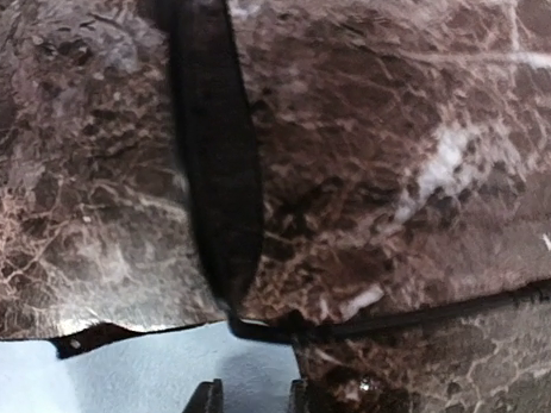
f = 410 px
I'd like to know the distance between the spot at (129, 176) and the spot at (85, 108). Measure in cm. Approx. 2.1 cm.
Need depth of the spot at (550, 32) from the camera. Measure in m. Approx. 0.084 m.
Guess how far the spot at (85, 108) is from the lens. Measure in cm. Approx. 9.2 cm.
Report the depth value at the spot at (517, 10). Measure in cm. Approx. 8.4 cm.
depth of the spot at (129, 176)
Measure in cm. Approx. 9.3 cm.
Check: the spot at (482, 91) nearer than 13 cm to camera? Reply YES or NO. YES.
